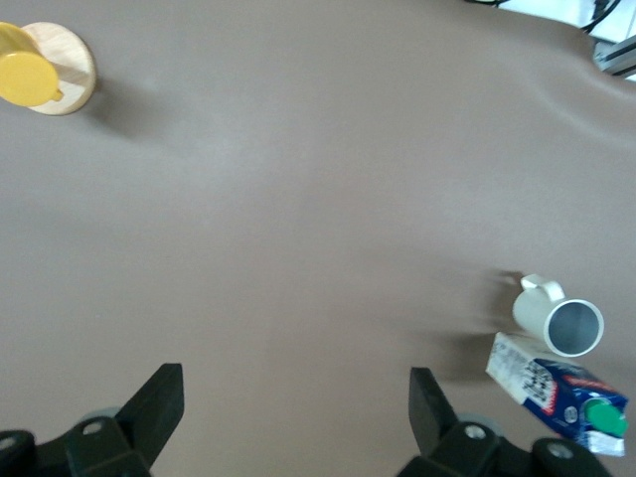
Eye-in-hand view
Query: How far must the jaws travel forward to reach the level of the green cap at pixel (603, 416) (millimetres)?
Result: roughly 248 millimetres
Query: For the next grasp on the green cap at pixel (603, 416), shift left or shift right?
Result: right
